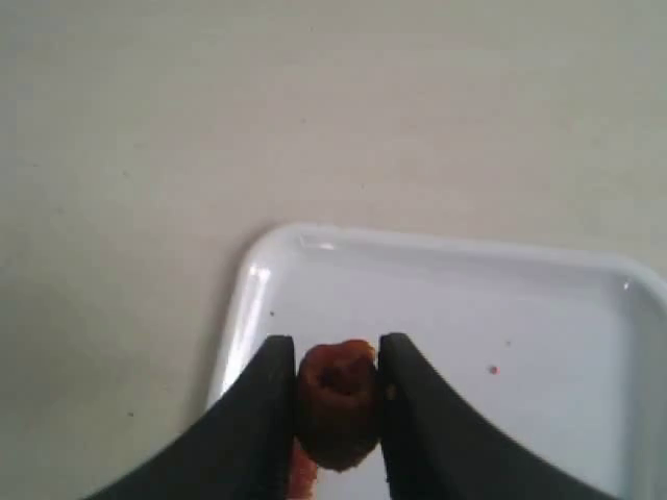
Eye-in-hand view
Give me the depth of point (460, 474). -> 6.5 cm
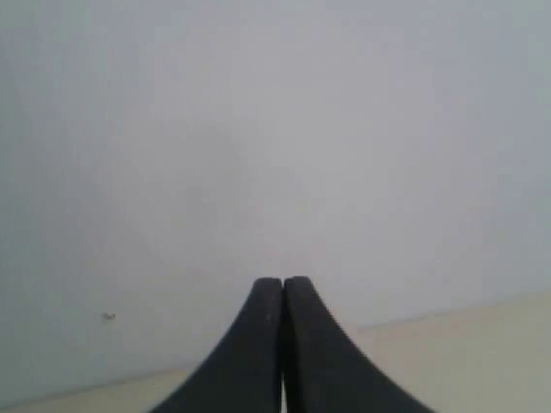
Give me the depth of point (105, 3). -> 55.8 cm
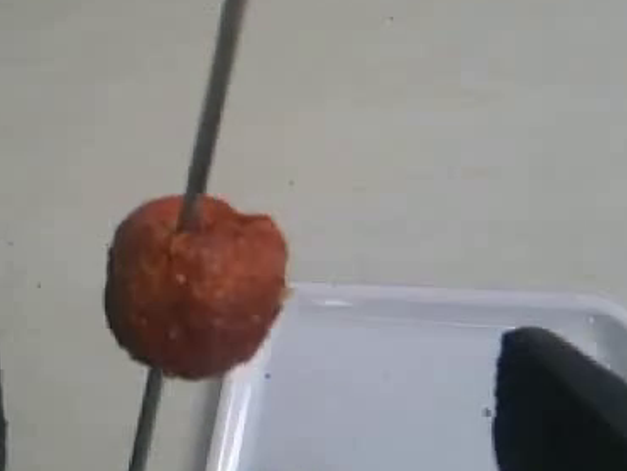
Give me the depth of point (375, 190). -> 44.7 cm
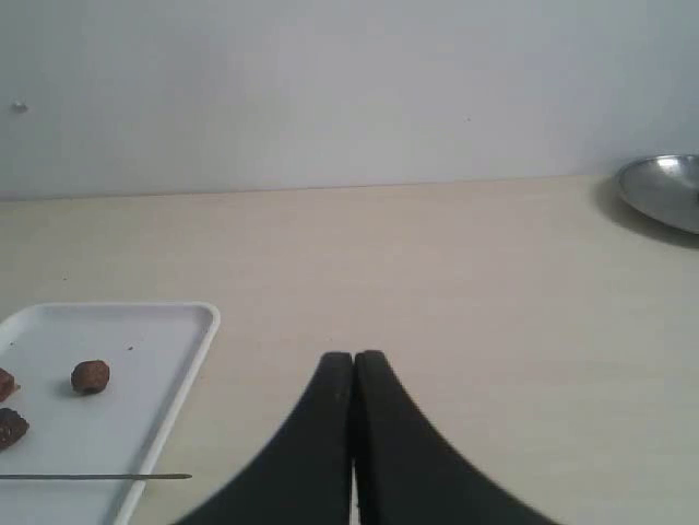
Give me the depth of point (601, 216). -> 58.3 cm
